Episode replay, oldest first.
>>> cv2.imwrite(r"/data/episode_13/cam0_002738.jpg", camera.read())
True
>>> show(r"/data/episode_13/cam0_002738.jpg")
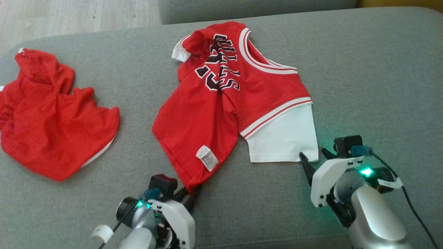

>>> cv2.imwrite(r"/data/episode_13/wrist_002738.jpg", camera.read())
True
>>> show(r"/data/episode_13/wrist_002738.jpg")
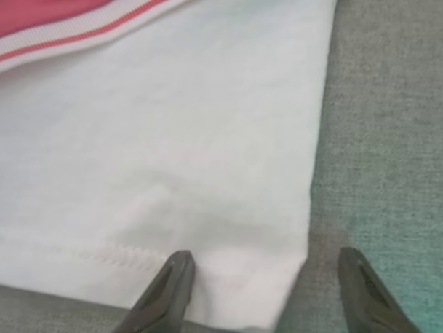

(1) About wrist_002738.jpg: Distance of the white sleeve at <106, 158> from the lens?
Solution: 12 centimetres.
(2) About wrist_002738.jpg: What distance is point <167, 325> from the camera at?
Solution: 8 centimetres.
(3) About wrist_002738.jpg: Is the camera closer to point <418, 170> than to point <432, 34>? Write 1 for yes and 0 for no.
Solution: 1
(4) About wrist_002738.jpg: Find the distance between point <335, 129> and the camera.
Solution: 11 centimetres.
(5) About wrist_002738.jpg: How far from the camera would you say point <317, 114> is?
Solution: 11 centimetres.
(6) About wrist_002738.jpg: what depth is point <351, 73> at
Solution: 12 centimetres.
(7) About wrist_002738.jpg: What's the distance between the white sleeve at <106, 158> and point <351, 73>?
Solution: 8 centimetres.
